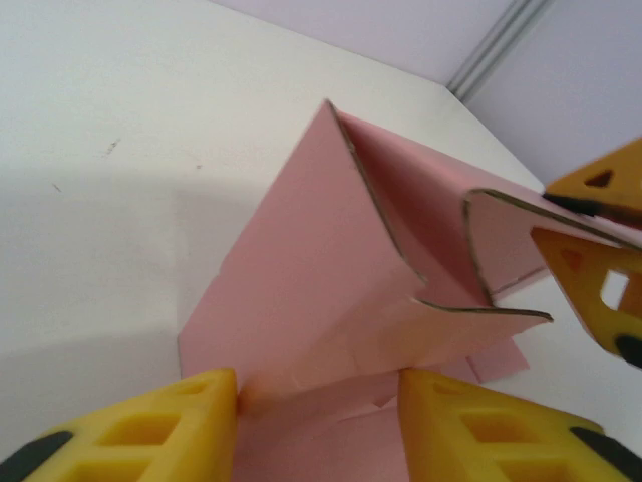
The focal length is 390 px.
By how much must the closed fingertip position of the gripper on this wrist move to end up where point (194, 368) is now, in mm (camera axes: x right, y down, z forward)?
(-39, 4, 26)

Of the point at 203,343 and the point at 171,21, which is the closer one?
the point at 203,343

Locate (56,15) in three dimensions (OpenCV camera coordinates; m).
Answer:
(-0.151, -0.130, 0.225)

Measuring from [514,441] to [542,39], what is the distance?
0.647m

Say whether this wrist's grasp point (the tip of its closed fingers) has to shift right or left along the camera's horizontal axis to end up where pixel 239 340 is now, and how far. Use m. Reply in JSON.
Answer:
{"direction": "left", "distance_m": 0.021}

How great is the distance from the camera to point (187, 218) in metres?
0.174

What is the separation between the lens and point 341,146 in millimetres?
74

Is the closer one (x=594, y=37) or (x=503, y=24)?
(x=594, y=37)

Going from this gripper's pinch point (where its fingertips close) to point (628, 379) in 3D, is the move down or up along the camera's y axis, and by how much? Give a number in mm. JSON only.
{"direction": "down", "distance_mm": 66}

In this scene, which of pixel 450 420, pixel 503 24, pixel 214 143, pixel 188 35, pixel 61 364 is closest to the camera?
pixel 450 420

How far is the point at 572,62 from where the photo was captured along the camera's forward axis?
0.528m

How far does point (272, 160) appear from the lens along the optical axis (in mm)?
239

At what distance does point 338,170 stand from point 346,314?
2.7cm

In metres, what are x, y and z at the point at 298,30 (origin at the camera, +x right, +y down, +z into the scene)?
(-0.021, -0.230, 0.428)

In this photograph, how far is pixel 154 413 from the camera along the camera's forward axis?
70 millimetres

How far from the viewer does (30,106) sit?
0.560 ft

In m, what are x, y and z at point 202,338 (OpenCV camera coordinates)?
(-0.034, 0.029, 0.117)

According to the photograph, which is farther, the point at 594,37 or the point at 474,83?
the point at 474,83

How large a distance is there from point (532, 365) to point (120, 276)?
0.753 feet

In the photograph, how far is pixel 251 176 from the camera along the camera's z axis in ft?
0.715

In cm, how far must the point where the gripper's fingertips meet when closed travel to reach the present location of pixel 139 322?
7.4

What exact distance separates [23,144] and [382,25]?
0.438 meters

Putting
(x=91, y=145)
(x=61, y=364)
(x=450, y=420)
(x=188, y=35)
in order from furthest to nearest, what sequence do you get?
(x=188, y=35), (x=91, y=145), (x=61, y=364), (x=450, y=420)

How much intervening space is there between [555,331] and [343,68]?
1.067 feet

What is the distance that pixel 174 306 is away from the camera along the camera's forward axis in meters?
0.143

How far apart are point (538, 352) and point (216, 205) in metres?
0.216

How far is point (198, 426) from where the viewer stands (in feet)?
0.216
